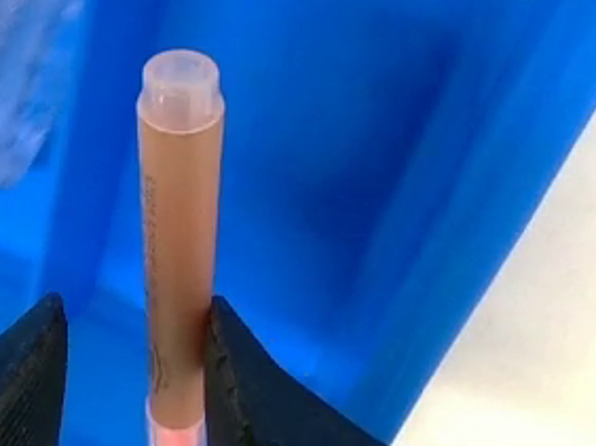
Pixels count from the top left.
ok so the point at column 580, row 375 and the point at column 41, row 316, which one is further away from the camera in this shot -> point at column 580, row 375
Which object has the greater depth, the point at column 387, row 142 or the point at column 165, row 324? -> point at column 387, row 142
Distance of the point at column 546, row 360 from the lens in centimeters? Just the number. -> 26.5
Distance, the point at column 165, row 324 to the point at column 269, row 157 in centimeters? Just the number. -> 11.2
